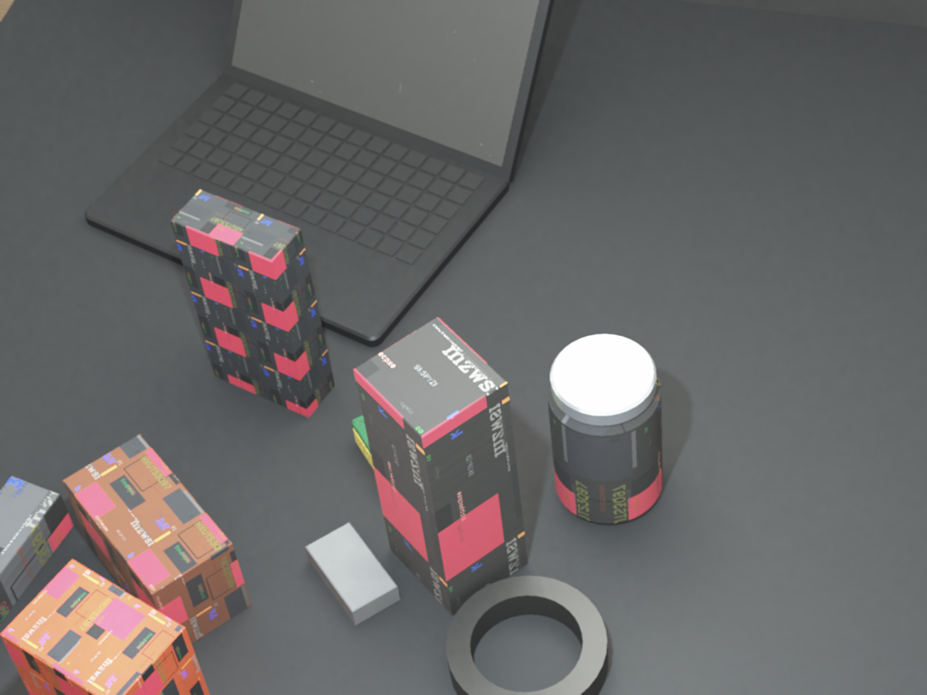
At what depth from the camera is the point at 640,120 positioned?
1668mm

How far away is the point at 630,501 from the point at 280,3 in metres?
0.58

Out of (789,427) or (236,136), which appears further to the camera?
(236,136)

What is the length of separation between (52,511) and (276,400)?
0.19 meters

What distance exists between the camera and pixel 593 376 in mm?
1321

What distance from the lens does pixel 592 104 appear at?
1.69 meters

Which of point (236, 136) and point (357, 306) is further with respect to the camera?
point (236, 136)

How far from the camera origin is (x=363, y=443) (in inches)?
56.72

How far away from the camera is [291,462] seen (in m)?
1.46

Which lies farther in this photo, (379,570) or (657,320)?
(657,320)

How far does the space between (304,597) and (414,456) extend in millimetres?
195

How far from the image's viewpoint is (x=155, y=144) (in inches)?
66.35

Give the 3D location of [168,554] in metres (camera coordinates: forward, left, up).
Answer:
(1.318, 0.200, -0.140)

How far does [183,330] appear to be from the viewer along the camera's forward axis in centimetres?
155.6

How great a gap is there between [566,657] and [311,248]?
1.431ft

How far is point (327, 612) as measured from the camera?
53.85 inches

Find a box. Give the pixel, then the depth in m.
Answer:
(255, 301), 1.404 m

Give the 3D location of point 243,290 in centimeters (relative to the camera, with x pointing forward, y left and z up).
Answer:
(140.2, 15.8, 4.1)
